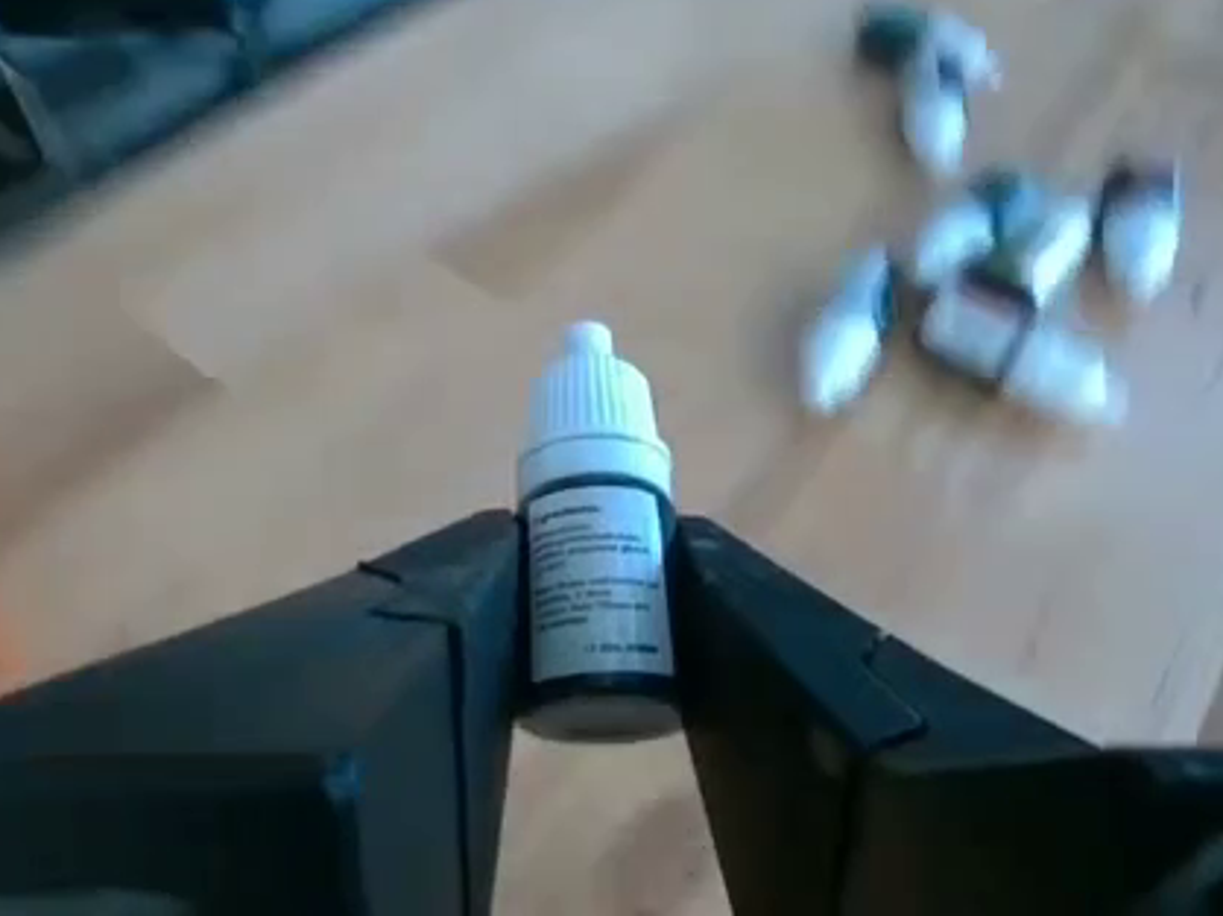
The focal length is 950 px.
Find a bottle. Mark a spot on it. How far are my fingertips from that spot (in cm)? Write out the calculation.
Where the fingertips would meet: pixel (604, 551), depth ≈ 10.9 cm
Bottle: pixel (595, 560), depth ≈ 9.9 cm
Ahead = object depth − fingertip depth = 9.9 − 10.9 = -1.0 cm
Right of the fingertips ≈ -0.2 cm
Down from the fingertips ≈ -0.1 cm
Distance = √(ahead² + right² + down²) = √((-1.0)² + (-0.2)² + (-0.1)²) = 1.0 cm
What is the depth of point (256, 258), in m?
0.277
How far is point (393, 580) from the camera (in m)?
0.085
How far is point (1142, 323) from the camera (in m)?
0.249
